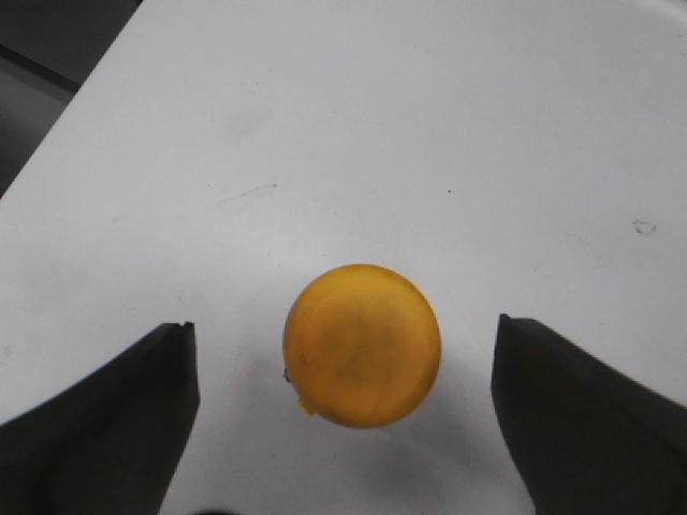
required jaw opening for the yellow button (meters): 0.038
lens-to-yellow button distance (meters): 0.127
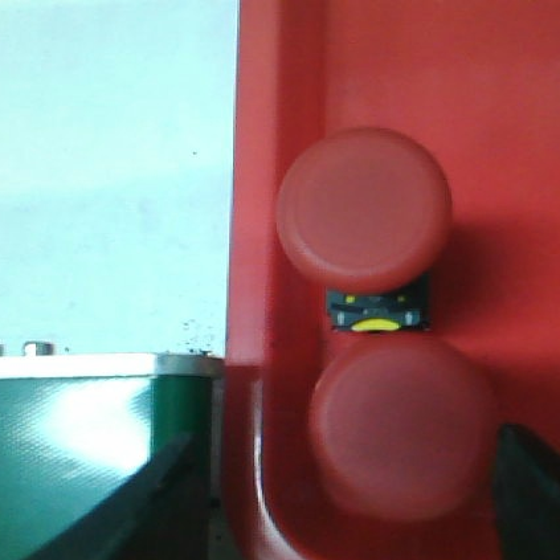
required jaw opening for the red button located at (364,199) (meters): 0.038
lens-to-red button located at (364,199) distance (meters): 0.144
